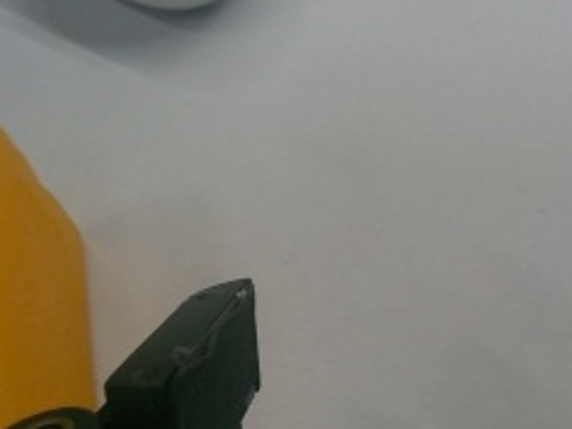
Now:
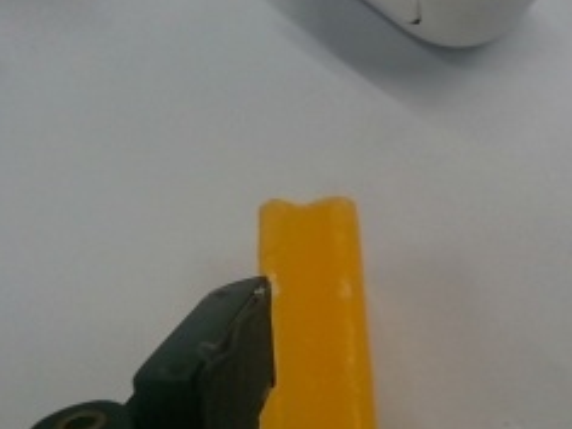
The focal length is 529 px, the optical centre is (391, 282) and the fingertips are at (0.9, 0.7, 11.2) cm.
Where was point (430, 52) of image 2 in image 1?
[155, 19]
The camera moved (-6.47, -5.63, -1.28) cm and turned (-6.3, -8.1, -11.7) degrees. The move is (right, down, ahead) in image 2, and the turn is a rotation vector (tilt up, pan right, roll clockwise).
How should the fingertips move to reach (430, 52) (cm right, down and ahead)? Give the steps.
In image 1: (155, 19)
Lens distortion: small
Without the rotation = (155, 19) rotated by (6.3, 8.1, 11.7) degrees = (291, -80)
Disparity in x = 291 - 430 = -139 px
Pixels from centre = 291 - 391 = -100 px
Depth = (focal length * move right - pixels from centre * move ahead) / disparity = (529 * (-6.47) - (-100) * (-1.28)) / (-139) = (-3422.63 - 128) / (-139) = -3550.63 / (-139) = 25.5 cm
Right of the camera = (x - centre x) * depth / focal length = (430 - 391) * 25.5 / 529 = 1.9 cm
Down from the camera = (y - centre y) * depth / focal length = (52 - 282) * 25.5 / 529 = -11.1 cm
Offset = (right, down, depth) - fingertips = (1.9, -11.1, 25.5) - (0.9, 0.7, 11.2) = (1.0, -11.8, 14.3) cm
Between the fingers? no
